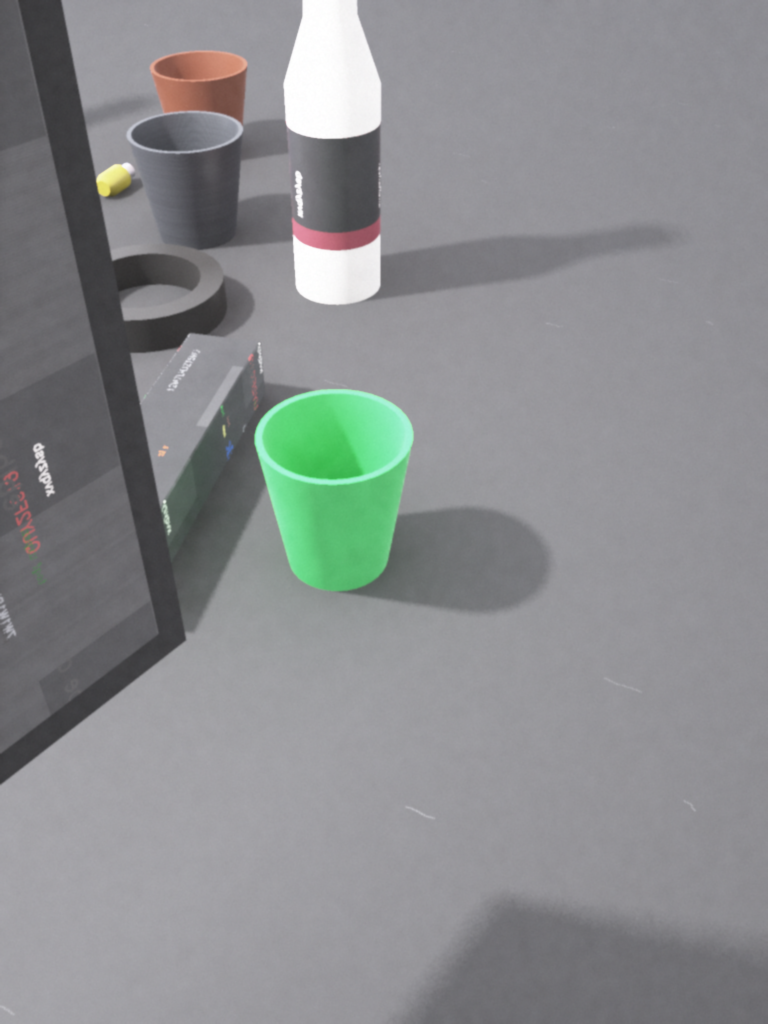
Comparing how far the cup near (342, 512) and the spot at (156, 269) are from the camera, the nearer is the cup near (342, 512).
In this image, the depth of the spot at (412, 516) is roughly 0.511 m.
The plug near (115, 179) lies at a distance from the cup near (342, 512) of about 0.504 m.
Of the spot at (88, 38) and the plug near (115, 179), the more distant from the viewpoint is the spot at (88, 38).
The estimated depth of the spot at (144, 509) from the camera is 0.250 m.
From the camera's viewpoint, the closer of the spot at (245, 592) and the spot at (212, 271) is the spot at (245, 592).
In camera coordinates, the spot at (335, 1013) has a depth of 0.323 m.
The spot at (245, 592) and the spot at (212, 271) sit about 0.284 m from each other.
